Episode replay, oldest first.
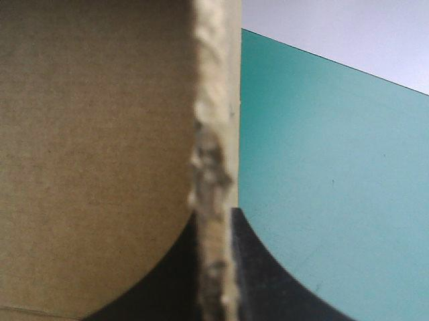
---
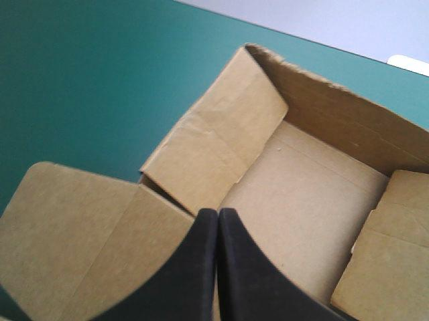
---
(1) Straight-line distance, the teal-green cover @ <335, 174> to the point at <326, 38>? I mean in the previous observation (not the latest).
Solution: 27.9 cm
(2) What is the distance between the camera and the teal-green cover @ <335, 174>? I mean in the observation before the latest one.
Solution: 48.7 cm
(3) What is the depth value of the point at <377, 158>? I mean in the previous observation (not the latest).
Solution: 49.4 cm
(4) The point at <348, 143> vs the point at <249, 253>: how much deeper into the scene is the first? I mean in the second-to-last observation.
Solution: 42.4 cm
